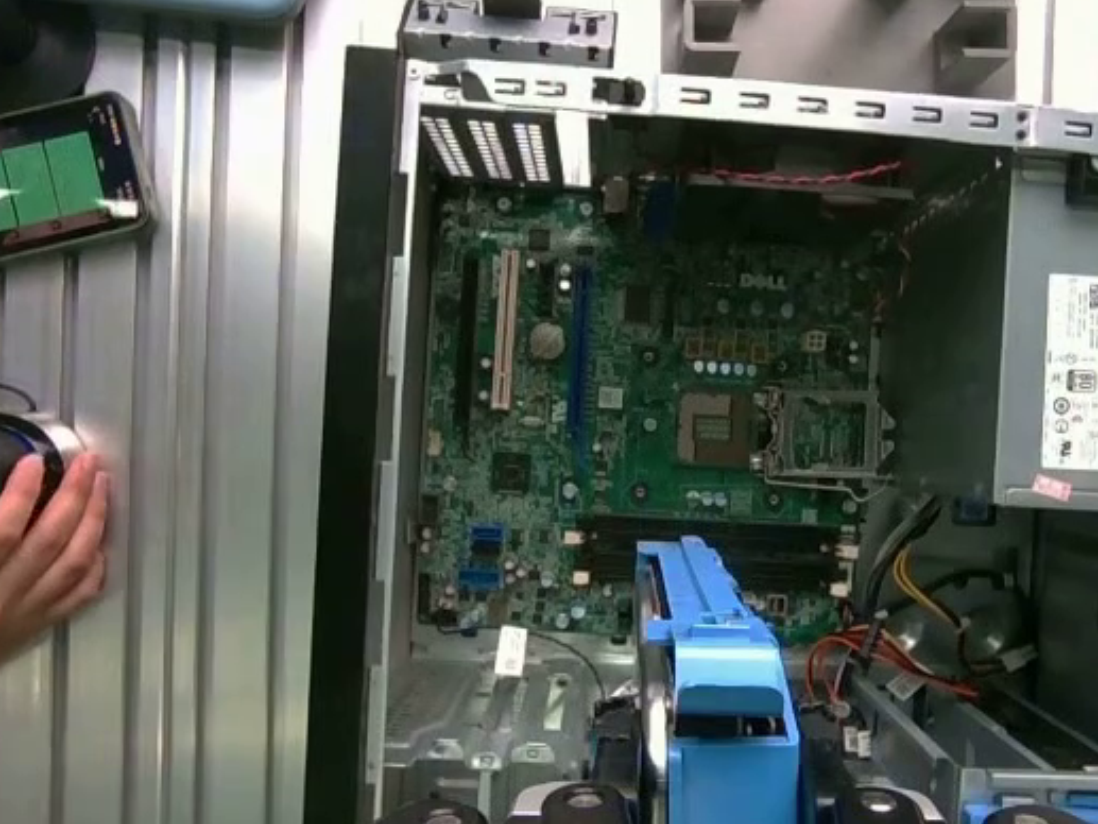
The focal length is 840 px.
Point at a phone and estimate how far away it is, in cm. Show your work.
Location: (56, 170)
Edge pixels: (35, 109), (64, 246)
Apparent size = sqrt((64 - 35)^2 + (246 - 109)^2) = 140 px
Actual size ≈ 7.6 cm
Depth = focal length * actual size / apparent size = 840 * 7.6 / 140 = 45.6 cm
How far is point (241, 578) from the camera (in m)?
0.470
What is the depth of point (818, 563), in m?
0.464
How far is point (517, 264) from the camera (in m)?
0.446
